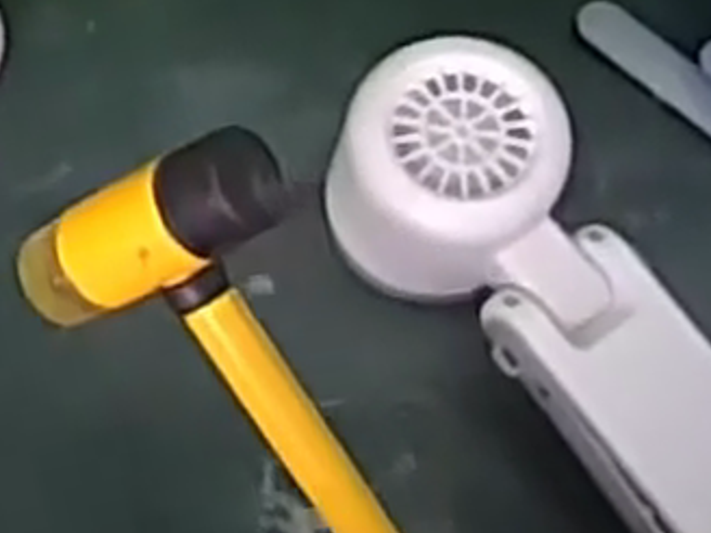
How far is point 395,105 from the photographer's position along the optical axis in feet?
1.453

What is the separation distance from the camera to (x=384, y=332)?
46.6 centimetres

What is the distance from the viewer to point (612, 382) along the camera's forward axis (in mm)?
441

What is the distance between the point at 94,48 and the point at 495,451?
168mm

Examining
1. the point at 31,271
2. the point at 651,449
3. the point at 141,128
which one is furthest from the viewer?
the point at 141,128

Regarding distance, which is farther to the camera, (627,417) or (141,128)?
(141,128)

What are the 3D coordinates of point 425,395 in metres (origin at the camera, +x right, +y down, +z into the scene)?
(0.019, 0.035, 0.461)

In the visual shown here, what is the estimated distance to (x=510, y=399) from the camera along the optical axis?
457 mm

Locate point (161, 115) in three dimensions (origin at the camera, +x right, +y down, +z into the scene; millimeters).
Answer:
(-57, -45, 493)

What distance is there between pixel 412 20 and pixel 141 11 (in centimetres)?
8.2

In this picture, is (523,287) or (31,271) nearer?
(31,271)

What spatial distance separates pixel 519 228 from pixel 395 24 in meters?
0.101

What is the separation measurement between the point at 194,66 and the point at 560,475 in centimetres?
16.1

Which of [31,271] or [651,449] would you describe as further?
[651,449]

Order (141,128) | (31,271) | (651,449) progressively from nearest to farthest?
1. (31,271)
2. (651,449)
3. (141,128)

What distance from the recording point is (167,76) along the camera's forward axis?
0.499 meters

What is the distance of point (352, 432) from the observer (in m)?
0.463

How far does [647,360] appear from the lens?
445mm

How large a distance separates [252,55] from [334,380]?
105mm

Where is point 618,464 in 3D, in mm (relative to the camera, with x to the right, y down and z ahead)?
(67, 51, 440)

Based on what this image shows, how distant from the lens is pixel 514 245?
451mm

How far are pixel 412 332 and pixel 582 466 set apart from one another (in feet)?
0.190

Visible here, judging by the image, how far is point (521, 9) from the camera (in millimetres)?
520
